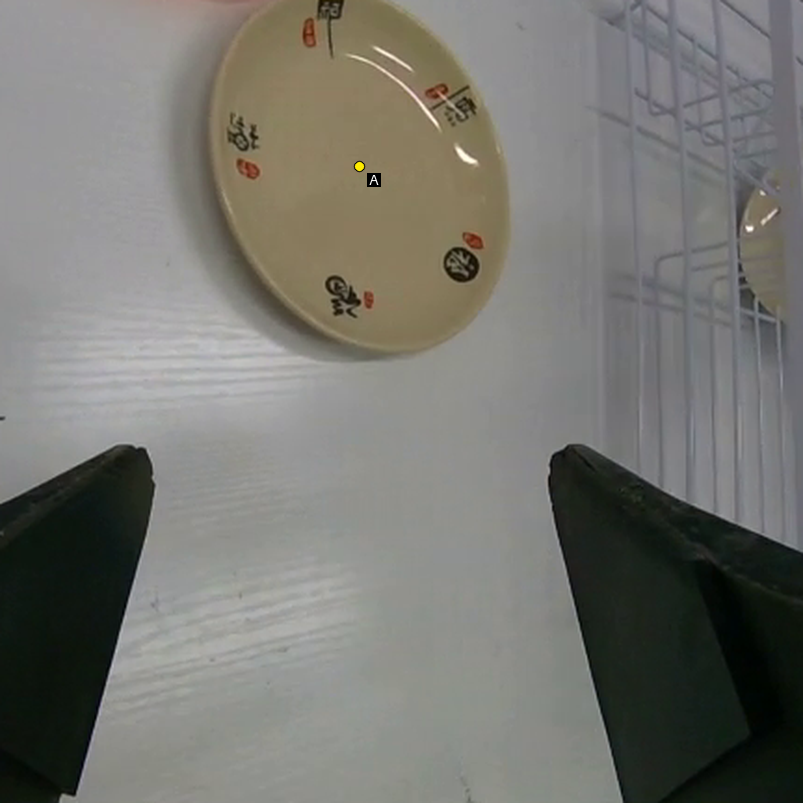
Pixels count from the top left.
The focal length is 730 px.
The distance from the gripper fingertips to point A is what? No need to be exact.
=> around 8 in
